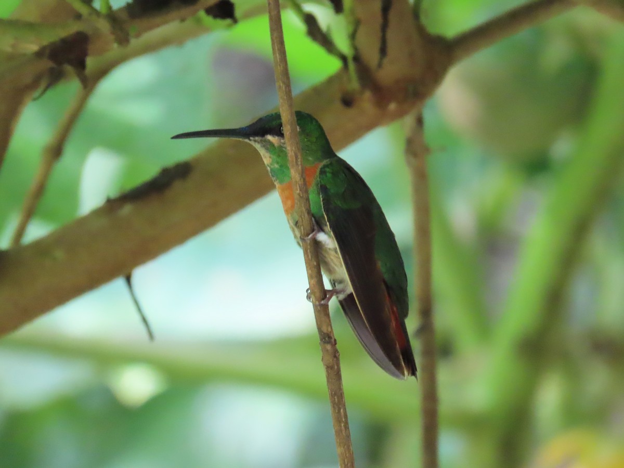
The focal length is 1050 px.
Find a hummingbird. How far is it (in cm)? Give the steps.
Location: (340, 234)
Endpoints: (269, 115), (415, 375)
Size in pixels = √((415 − 269)² + (375 − 115)²) = 298 px
Real size ≈ 10.3 cm
Depth = focal length × real size / size in pixels = 1050 × 10.3 / 298 = 36.3 cm
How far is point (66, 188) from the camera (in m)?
0.482
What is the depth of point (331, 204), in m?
0.363
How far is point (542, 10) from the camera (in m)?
0.344
